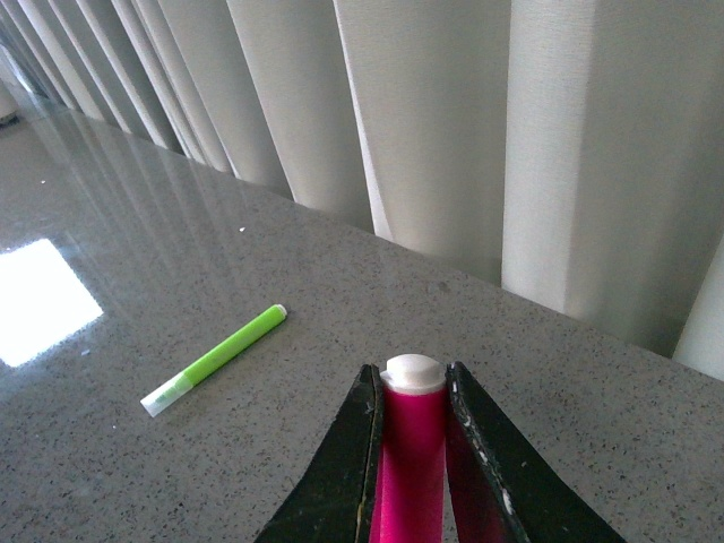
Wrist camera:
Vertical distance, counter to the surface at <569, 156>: 14 cm.
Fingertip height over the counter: 19 cm.
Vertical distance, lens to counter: 27 cm.
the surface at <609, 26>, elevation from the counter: 21 cm.
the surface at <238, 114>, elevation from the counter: 11 cm.
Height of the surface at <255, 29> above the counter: 21 cm.
